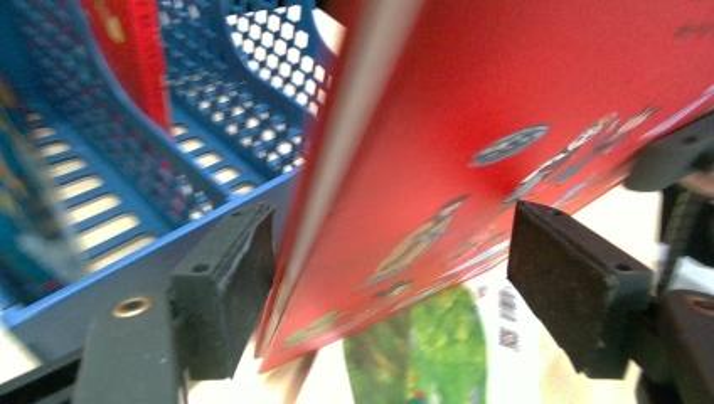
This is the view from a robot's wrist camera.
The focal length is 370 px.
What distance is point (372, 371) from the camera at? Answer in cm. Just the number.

20.0

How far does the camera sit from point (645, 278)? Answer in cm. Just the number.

6.3

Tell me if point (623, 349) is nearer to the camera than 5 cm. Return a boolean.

False

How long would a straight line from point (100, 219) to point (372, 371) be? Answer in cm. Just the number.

19.8

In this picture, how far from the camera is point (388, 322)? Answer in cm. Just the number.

22.2

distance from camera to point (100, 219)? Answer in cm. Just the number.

23.6

